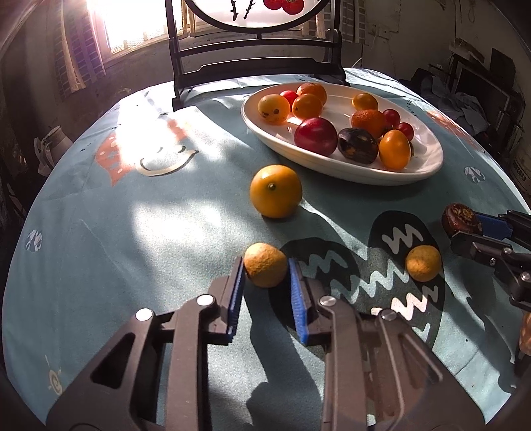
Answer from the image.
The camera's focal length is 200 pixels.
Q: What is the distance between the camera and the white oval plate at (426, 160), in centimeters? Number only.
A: 17.7
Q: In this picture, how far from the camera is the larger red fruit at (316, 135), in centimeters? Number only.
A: 16.6
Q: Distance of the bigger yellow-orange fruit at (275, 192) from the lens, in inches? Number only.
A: 5.1
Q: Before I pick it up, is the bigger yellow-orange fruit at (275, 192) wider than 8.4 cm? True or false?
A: false
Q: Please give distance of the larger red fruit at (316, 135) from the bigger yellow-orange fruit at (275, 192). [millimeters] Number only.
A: 75
